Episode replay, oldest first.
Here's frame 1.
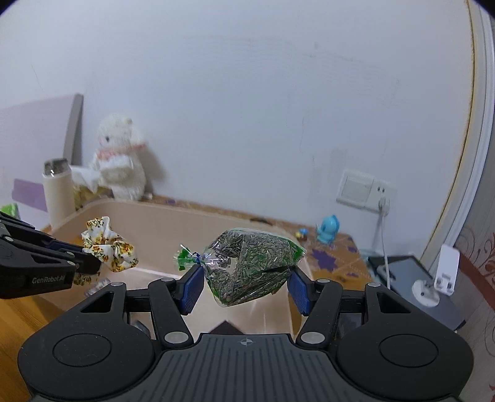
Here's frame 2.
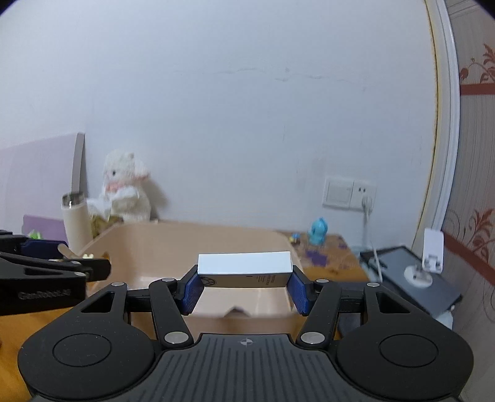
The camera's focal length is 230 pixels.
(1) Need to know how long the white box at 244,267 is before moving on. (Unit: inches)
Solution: The maximum extent of the white box at 244,267 is roughly 2.1 inches.
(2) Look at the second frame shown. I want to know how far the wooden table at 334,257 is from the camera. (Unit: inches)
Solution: In camera coordinates, the wooden table at 334,257 has a depth of 21.9 inches.
